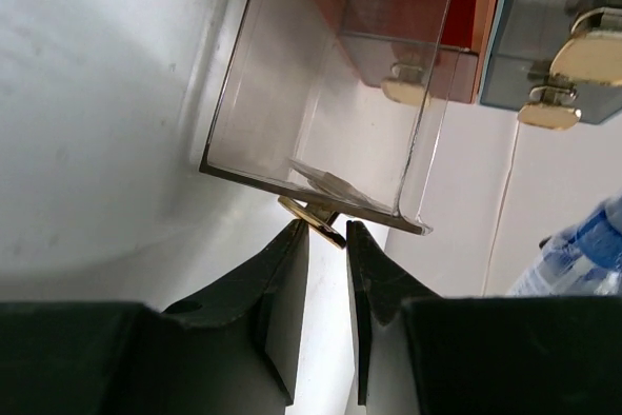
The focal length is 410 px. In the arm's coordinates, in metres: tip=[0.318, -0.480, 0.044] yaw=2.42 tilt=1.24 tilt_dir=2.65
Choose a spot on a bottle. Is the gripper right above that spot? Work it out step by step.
Bottle: pixel (595, 256)
Going straight down, the gripper lands at: (239, 206)
Offset right in the image ≈ 0.024 m
Offset up in the image ≈ -0.007 m
Image right, in the arm's axes = (cos(yaw), sin(yaw)) = (cos(2.42), sin(2.42)) = (-0.751, 0.661)
Image up, in the arm's axes = (-sin(yaw), cos(yaw)) = (-0.661, -0.751)
Move = offset right × image right + offset up × image up = 0.024 × (-0.751, 0.661) + (-0.007) × (-0.661, -0.751) = (-0.013, 0.021) m
Target = tip + move = (0.318, -0.480) + (-0.013, 0.021) = (0.305, -0.459) m
Distance to move = √((-0.013)² + 0.021²) = 0.025 m
Lined up (within 0.02 m)? 0.025 ≥ 0.02, so no
